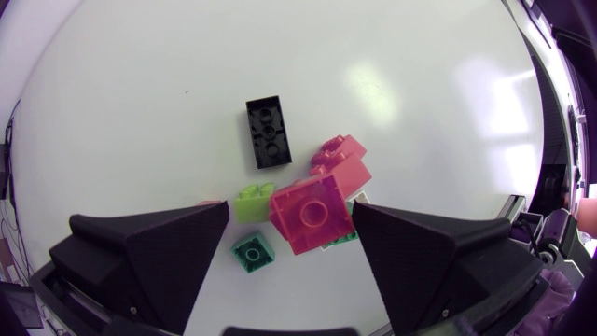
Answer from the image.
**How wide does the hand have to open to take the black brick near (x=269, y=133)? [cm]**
Around 3.1 centimetres

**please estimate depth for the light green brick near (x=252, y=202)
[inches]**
Around 5.8 inches

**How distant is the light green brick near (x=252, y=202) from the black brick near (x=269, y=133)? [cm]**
Around 7.2 centimetres

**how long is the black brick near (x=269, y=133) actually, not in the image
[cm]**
Around 6.3 centimetres

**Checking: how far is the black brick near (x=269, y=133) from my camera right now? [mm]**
Around 194 millimetres

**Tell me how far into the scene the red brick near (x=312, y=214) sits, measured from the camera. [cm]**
Around 9.7 centimetres

